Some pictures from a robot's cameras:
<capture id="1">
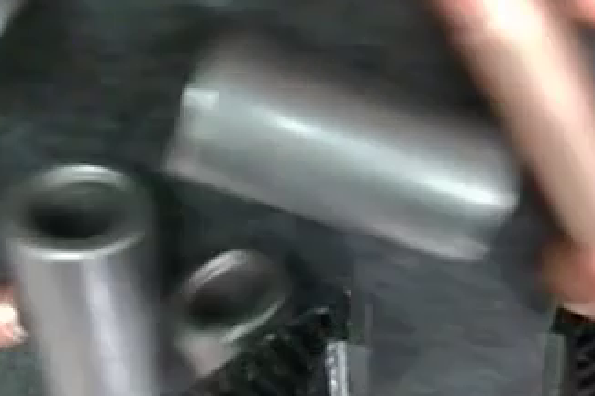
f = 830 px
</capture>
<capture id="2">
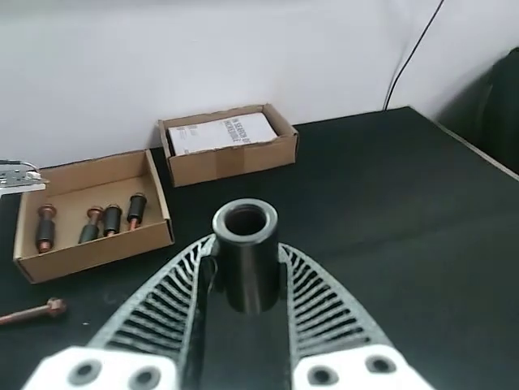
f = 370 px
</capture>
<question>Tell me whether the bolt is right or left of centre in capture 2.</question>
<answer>left</answer>
